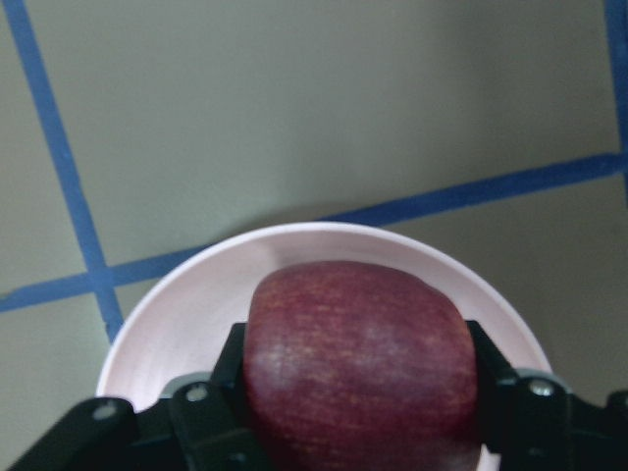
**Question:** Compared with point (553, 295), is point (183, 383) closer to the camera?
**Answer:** yes

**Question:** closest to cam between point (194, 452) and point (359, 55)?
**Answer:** point (194, 452)

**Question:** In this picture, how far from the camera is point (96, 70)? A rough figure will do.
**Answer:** about 7 in

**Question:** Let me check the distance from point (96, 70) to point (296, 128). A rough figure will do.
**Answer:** about 3 in

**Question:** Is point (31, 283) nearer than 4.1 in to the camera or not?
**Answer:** no

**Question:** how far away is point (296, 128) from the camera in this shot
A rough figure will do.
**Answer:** about 7 in

